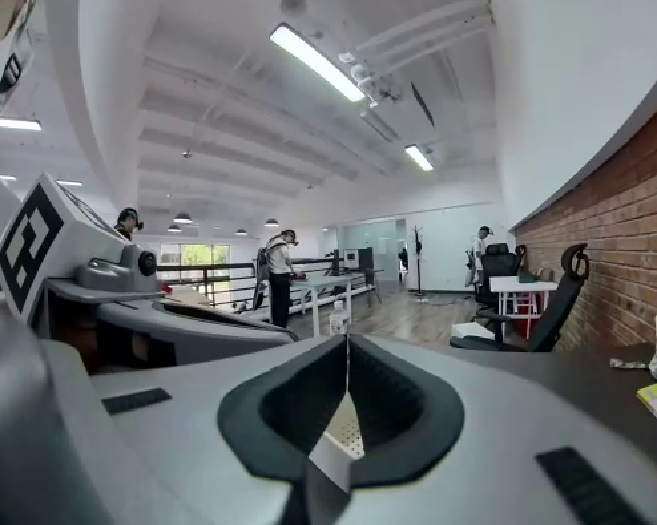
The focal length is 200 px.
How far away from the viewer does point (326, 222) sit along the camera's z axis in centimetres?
615.8

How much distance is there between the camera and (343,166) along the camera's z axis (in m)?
5.142

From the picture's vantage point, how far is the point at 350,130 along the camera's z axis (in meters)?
3.415

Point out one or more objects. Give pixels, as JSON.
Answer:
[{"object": "box", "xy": [343, 428]}]

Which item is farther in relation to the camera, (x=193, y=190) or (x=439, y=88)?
(x=193, y=190)

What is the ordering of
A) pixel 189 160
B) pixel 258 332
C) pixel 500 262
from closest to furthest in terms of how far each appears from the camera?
1. pixel 258 332
2. pixel 500 262
3. pixel 189 160

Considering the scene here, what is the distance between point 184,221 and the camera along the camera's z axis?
5.317 m

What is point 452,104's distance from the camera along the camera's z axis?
203.4 centimetres

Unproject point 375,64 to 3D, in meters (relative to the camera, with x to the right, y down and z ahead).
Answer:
(0.391, -1.775, 1.266)

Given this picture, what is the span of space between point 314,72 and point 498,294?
379.2 cm

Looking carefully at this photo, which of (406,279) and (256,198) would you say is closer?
(406,279)

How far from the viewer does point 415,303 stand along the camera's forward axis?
393.0 cm

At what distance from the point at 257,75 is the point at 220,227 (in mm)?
4718

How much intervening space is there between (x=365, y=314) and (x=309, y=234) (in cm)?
311.5

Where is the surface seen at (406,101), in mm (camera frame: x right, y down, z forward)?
(852, -1799, 1724)

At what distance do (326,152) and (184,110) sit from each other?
3.136 metres

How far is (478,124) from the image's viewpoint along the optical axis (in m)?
2.310

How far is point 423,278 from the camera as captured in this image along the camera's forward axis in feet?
15.392
